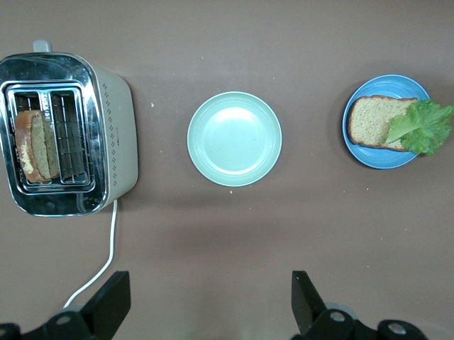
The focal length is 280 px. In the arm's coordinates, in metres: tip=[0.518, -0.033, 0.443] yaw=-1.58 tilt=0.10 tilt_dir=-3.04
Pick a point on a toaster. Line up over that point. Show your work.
Toaster: at (86, 100)
Where the gripper would land: (222, 164)
Offset right in the picture ≈ -0.195 m
Offset up in the picture ≈ 0.126 m
Picture right, in the arm's axes = (cos(yaw), sin(yaw)) = (cos(-1.58), sin(-1.58)) = (-0.009, -1.000)
Picture up, in the arm's axes = (-sin(yaw), cos(yaw)) = (1.000, -0.009)
Move = offset right * picture right + offset up * picture up = -0.195 * (-0.009, -1.000) + 0.126 * (1.000, -0.009) = (0.128, 0.194) m
Target = tip + move = (0.518, -0.033) + (0.128, 0.194) = (0.646, 0.161) m
Length of the move = sqrt(0.128^2 + 0.194^2) = 0.232 m
Lined up to begin with (within 0.02 m)? 0.232 >= 0.02, so no
